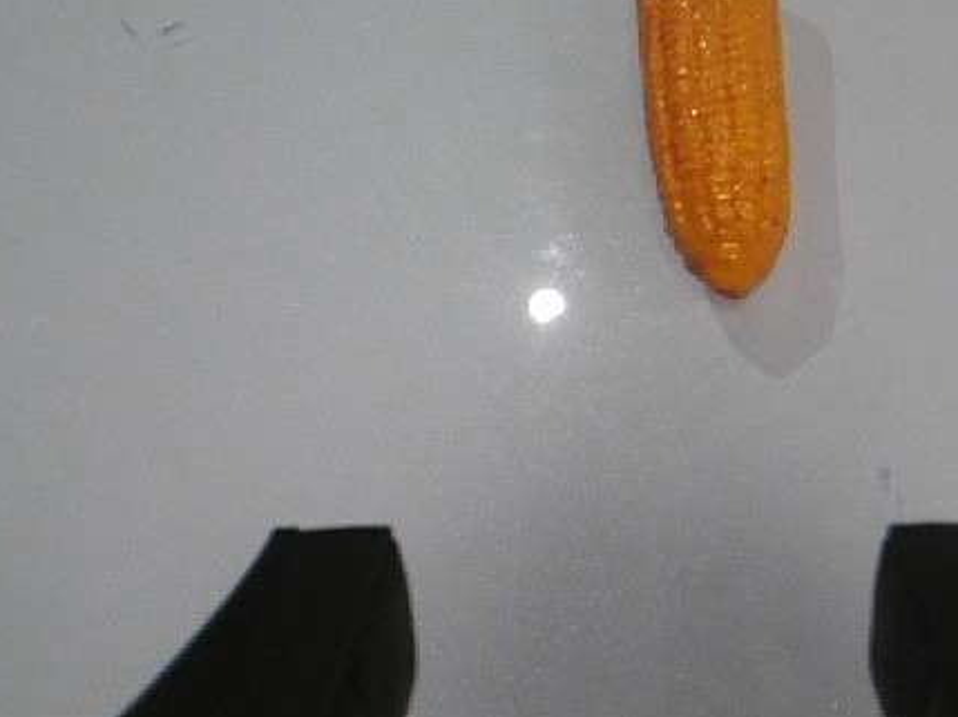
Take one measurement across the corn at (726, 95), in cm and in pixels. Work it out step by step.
True size ≈ 4.2 cm
Edge pixels: (645, 101), (786, 91)
Apparent size = √((786 - 645)² + (101 - 91)²) = 141 px
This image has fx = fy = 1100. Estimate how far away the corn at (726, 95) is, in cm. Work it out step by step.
Distance from the camera = focal length · true size / apparent size = 1100 · 4.2 / 141 = 32.8 cm
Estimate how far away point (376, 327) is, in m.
0.35
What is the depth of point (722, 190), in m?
0.30
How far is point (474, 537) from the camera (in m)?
0.31
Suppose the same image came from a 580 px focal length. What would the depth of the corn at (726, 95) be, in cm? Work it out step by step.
Distance from the camera = focal length · true size / apparent size = 580 · 4.2 / 141 = 17.3 cm
